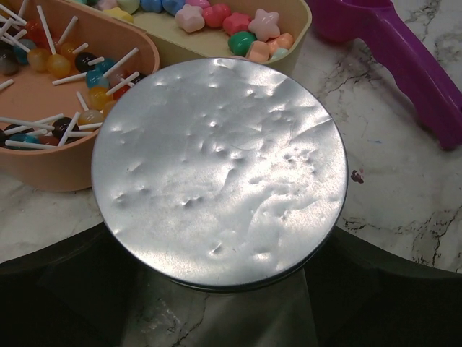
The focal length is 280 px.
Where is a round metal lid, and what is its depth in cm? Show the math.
Pixel: (219, 169)
Edge pixels: (117, 103), (323, 240)
Apparent size = √((323 - 117)² + (240 - 103)²) = 247 px
Real size ≈ 8.3 cm
Distance from the camera = focal length × real size / apparent size = 280 × 8.3 / 247 = 9.4 cm
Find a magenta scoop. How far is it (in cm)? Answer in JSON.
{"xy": [371, 21], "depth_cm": 20.9}
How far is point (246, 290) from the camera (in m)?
0.079
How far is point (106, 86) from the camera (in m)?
0.184
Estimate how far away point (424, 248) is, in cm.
16.0
